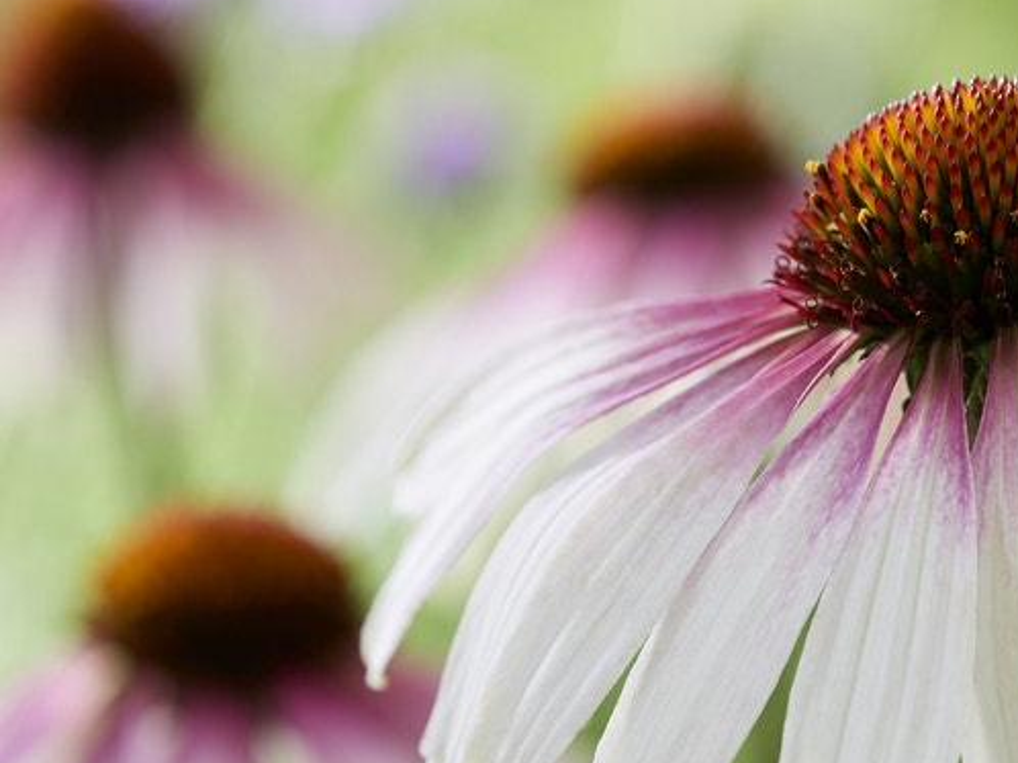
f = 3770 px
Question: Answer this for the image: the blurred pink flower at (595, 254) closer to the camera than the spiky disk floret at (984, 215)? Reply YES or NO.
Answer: NO.

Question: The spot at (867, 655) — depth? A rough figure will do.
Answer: 25 centimetres.

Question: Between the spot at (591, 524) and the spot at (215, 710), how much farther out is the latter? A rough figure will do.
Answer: 15 centimetres.

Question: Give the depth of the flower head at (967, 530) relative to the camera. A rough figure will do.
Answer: 26 centimetres.

